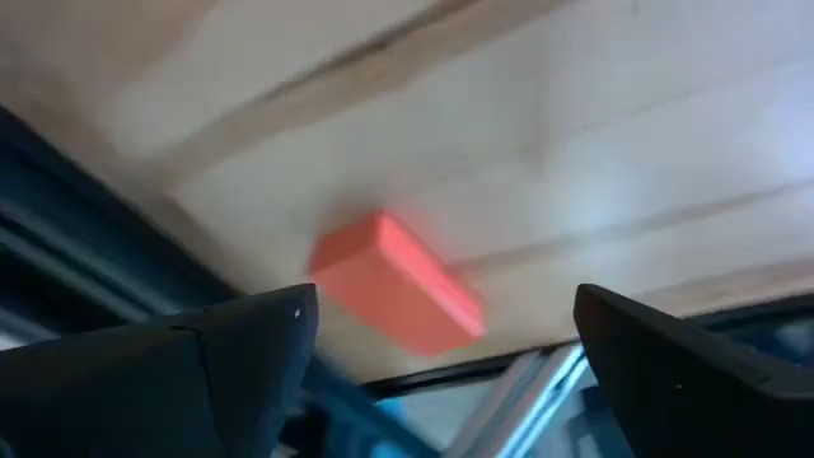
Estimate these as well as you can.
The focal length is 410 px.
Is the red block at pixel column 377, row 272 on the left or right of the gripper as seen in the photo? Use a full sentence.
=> With respect to the fingers, the red block at pixel column 377, row 272 is located on the left.
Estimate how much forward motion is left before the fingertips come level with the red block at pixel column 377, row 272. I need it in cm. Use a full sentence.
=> In the gripper's forward direction, the gap from the tips to the red block at pixel column 377, row 272 measures 3.2 cm.
